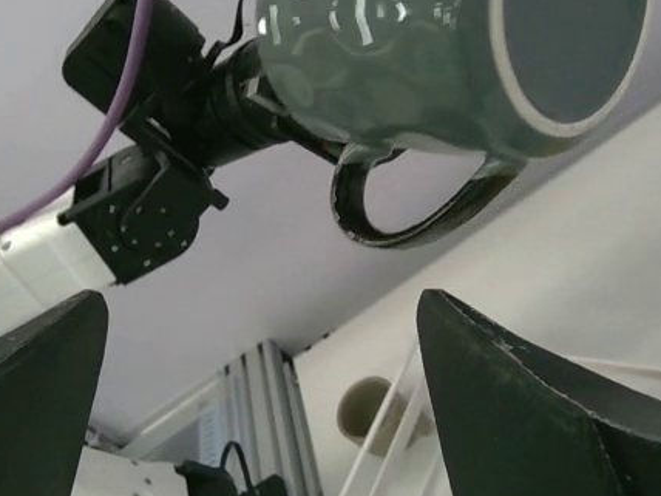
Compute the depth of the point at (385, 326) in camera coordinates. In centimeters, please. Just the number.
70.8
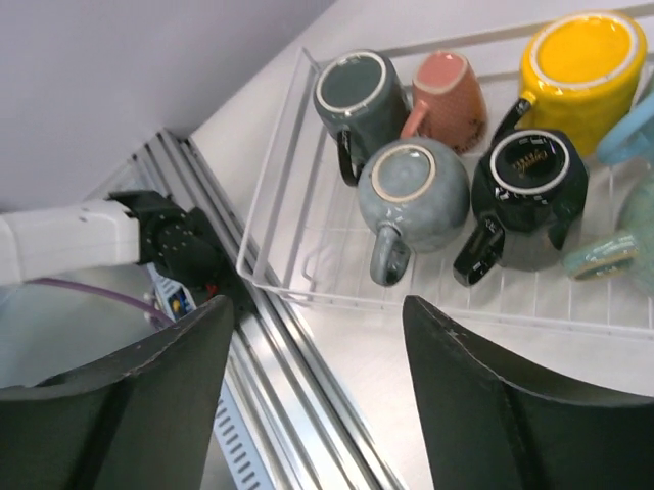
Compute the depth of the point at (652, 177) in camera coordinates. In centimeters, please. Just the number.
26.0
